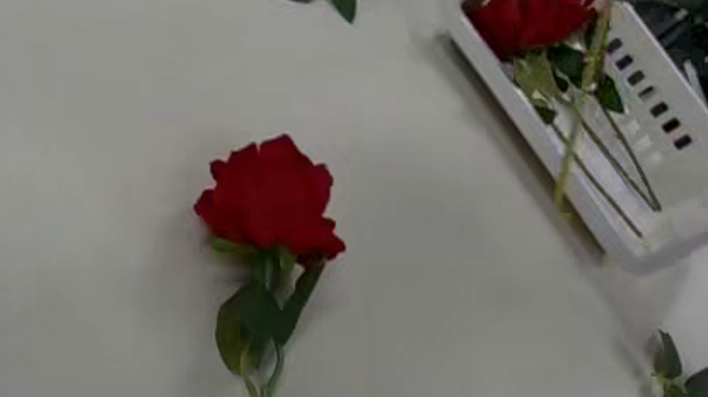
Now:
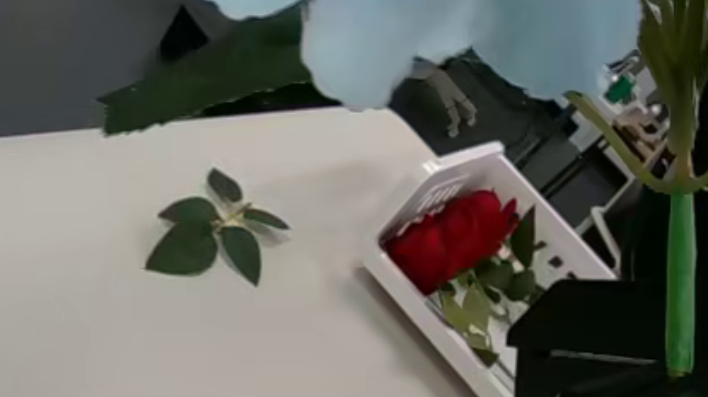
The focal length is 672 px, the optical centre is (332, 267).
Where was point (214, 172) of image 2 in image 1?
out of view
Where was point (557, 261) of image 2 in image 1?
[626, 60]
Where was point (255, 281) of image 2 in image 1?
[350, 20]
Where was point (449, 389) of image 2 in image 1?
[509, 145]
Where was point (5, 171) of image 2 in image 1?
out of view
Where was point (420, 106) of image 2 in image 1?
out of view
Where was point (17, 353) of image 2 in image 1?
[167, 19]
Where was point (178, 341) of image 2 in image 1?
[286, 45]
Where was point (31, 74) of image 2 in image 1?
out of view
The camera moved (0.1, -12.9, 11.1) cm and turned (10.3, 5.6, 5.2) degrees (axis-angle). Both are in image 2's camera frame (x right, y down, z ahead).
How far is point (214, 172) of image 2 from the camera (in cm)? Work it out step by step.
Match in image 1: out of view, so can't triangulate
Depth ≈ 61.8 cm
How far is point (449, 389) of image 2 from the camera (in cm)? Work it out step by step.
Match in image 1: (509, 145)
Lens distortion: small
Corrected for the turn = (509, 145) rotated by (-10.3, -5.6, -5.2) degrees = (432, 256)
Disparity in y = 256 − 389 = -133 px
Pixels from centre = 256 − 267 = -11 px
Depth = (focal length × move down − pixels from centre × move ahead) / disparity = (672 × (-12.9) − (-11) × 11.1) / (-133) = (-8668.8 − (-122.1)) / (-133) = -8546.7 / (-133) = 64.3 cm
